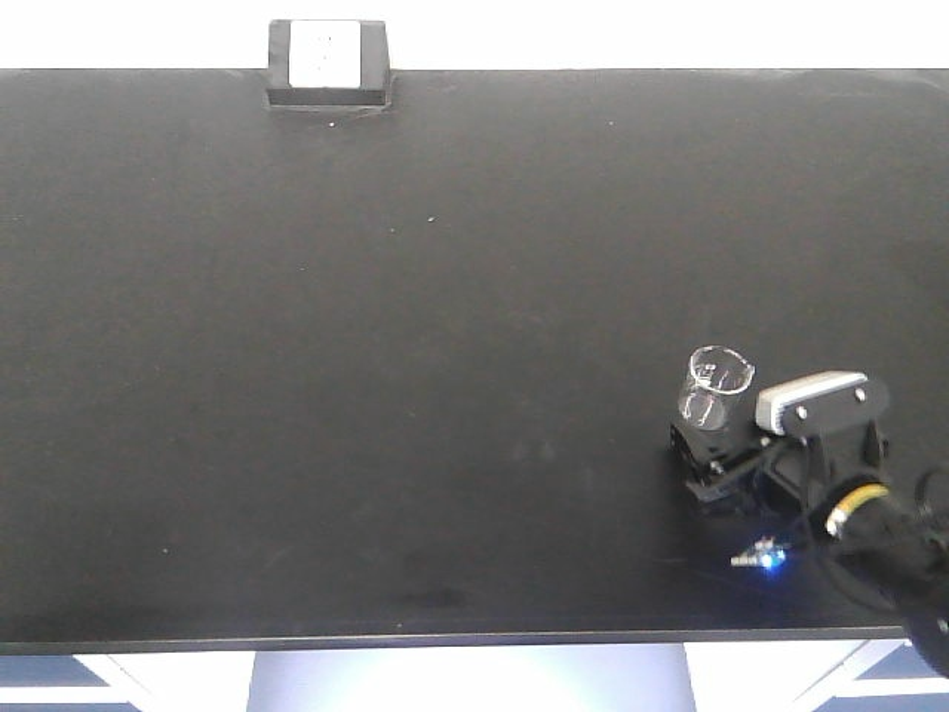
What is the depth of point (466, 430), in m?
0.617
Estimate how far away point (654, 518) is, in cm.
56.5
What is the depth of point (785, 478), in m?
0.499
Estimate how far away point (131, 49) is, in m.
0.966
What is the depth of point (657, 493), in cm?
57.9
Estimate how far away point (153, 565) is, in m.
0.538
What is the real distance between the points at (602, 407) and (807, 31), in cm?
66.6
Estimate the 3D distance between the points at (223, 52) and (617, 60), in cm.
52.9
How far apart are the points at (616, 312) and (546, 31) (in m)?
0.466
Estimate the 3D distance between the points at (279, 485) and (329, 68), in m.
0.569
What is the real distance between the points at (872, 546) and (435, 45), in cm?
80.3
